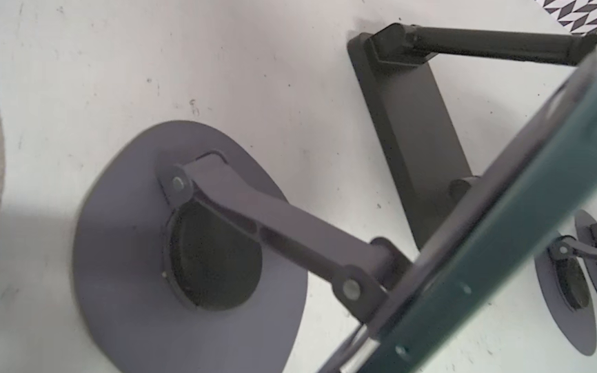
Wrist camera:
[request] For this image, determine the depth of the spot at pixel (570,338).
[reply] Roughly 33.8 centimeters.
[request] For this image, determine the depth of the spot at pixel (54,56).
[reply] Roughly 13.2 centimeters.
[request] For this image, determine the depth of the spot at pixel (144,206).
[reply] Roughly 14.0 centimeters.
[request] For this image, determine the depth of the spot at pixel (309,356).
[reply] Roughly 17.2 centimeters.
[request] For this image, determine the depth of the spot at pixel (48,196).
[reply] Roughly 12.0 centimeters.
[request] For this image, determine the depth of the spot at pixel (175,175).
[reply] Roughly 14.2 centimeters.
